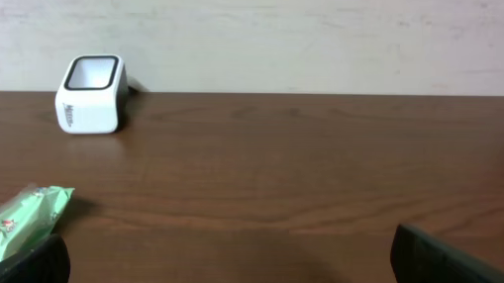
Operator: In order to align with the teal pack, should the arm translate left or right?
Robot: left
Operator: In order to align with the small white box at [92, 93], should the arm translate left or right?
Robot: left
Operator: How far forward until the jaws are level with the small white box in centimeters? Digits only.
Robot: 37.1
Operator: What's the along-axis gap between the gripper tips and the teal pack in centimeters? Digits only.
Robot: 14.8
